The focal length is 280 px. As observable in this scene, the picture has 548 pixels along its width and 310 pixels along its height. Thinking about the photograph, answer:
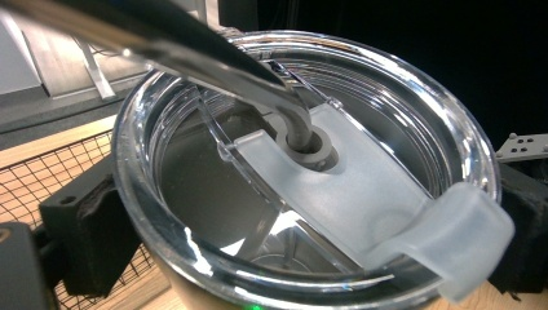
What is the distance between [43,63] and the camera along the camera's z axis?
5.407 feet

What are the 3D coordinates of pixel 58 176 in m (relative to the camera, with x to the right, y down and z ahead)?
(-0.291, 0.028, 0.376)

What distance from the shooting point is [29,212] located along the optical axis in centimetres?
33.7

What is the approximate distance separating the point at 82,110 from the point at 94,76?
10.69 inches

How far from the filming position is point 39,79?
1483 mm

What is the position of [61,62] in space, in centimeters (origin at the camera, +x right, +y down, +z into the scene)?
(-128.6, -56.0, 168.1)

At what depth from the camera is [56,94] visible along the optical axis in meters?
1.47

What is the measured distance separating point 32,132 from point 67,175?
1.23 meters

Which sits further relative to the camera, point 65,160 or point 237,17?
point 237,17

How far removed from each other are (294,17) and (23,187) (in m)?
1.47

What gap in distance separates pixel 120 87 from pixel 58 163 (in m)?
1.39

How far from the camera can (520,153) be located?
26.5cm

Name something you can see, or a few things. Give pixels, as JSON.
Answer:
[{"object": "metal straw", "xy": [213, 61]}]

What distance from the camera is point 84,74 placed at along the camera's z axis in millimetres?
1616

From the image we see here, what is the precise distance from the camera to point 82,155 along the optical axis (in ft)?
1.32

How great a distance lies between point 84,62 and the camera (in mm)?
1698

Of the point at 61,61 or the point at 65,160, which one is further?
the point at 61,61
